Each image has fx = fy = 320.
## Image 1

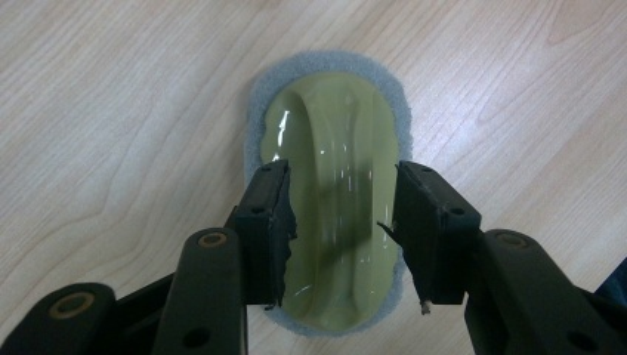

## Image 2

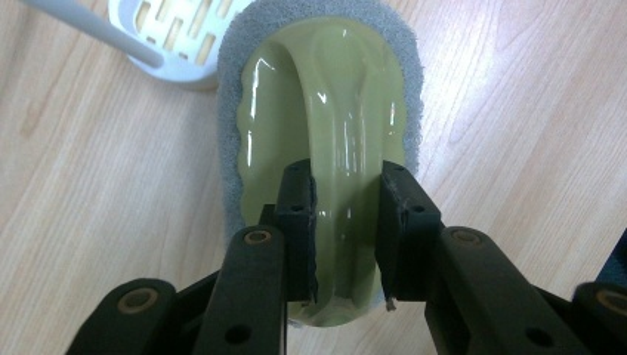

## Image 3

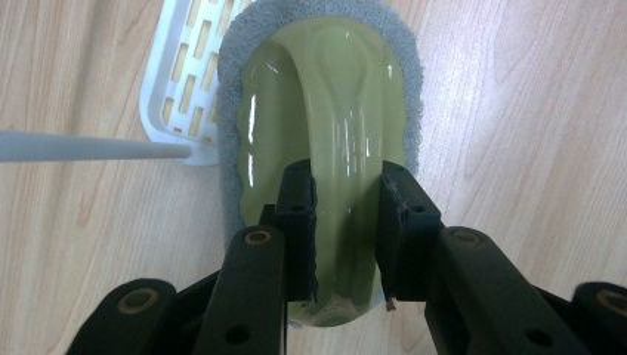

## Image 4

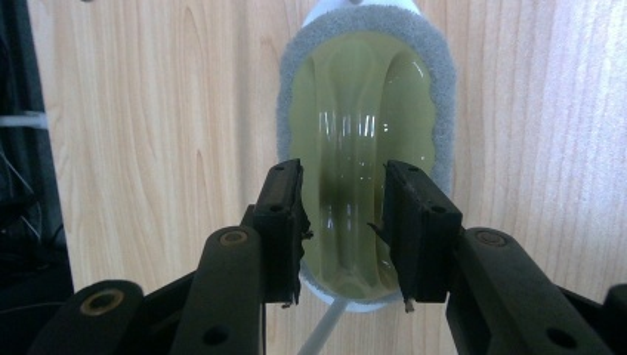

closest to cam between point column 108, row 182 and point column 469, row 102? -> Point column 469, row 102
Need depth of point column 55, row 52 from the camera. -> About 0.277 meters
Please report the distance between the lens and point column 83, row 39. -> About 0.260 meters
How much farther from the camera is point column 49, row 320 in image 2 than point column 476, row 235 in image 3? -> 0.122 meters
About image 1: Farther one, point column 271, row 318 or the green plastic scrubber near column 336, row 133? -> Point column 271, row 318
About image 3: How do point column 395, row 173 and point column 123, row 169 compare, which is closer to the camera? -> Point column 395, row 173
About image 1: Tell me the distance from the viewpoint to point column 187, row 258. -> About 0.066 meters
